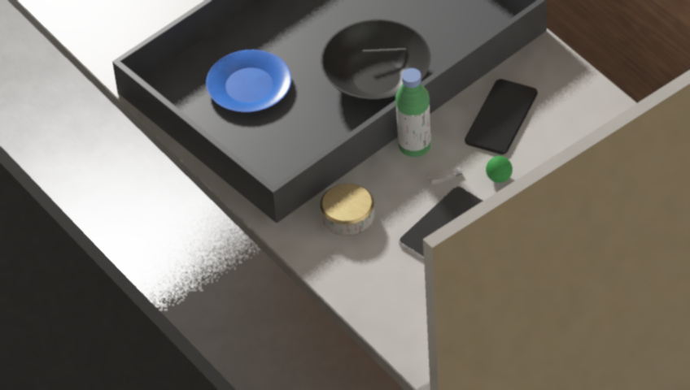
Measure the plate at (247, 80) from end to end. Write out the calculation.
True size ≈ 13.9 cm
Edges: (206, 83), (290, 77)
Apparent size = √((290 − 206)² + (83 − 77)²) = 84 px
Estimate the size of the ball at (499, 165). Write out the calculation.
True size ≈ 4.1 cm
Edges: (499, 156), (499, 182)
Apparent size = 182 − 156 = 26 px
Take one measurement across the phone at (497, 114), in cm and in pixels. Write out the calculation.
True size ≈ 7.5 cm
Edges: (481, 106), (520, 126)
Apparent size = √((520 − 481)² + (126 − 106)²) = 44 px
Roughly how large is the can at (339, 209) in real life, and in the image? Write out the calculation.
True size ≈ 8.3 cm
Edges: (320, 209), (373, 209)
Apparent size = 373 − 320 = 53 px
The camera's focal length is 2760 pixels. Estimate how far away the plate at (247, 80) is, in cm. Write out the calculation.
Depth = focal length × true size ÷ apparent size = 2760 × 13.9 ÷ 84 = 456.7 cm
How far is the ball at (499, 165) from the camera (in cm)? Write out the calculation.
Depth = focal length × true size ÷ apparent size = 2760 × 4.1 ÷ 26 = 435.2 cm
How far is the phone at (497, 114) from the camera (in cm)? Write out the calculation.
Depth = focal length × true size ÷ apparent size = 2760 × 7.5 ÷ 44 = 470.5 cm
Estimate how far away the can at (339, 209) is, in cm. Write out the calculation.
Depth = focal length × true size ÷ apparent size = 2760 × 8.3 ÷ 53 = 432.2 cm
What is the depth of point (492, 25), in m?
4.608
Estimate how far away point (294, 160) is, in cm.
443.2
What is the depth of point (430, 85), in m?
4.441
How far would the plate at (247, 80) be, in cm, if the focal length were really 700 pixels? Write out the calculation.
Depth = focal length × true size ÷ apparent size = 700 × 13.9 ÷ 84 = 115.8 cm
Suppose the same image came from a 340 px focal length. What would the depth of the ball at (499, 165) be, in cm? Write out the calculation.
Depth = focal length × true size ÷ apparent size = 340 × 4.1 ÷ 26 = 53.6 cm
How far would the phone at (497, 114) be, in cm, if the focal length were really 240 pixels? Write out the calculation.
Depth = focal length × true size ÷ apparent size = 240 × 7.5 ÷ 44 = 40.9 cm
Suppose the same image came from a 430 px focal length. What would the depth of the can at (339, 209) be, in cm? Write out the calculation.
Depth = focal length × true size ÷ apparent size = 430 × 8.3 ÷ 53 = 67.3 cm
